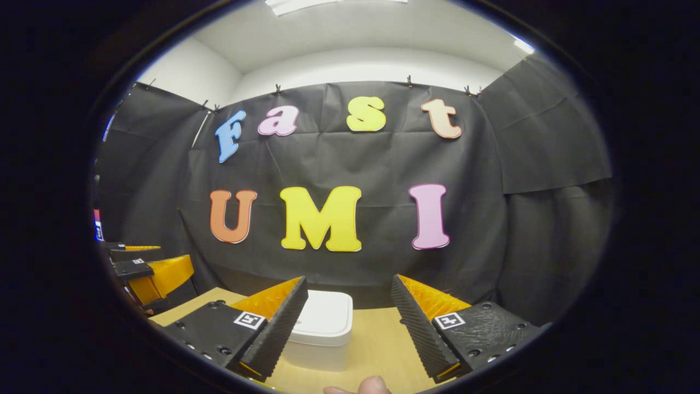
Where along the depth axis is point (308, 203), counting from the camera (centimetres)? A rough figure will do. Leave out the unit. 72
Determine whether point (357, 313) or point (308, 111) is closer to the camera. point (357, 313)
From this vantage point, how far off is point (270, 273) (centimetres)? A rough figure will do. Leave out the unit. 68
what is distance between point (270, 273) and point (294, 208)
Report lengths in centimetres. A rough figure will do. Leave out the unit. 37
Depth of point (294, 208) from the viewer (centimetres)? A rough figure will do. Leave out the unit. 73
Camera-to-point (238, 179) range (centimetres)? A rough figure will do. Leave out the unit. 76
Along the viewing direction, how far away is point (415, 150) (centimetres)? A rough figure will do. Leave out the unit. 71
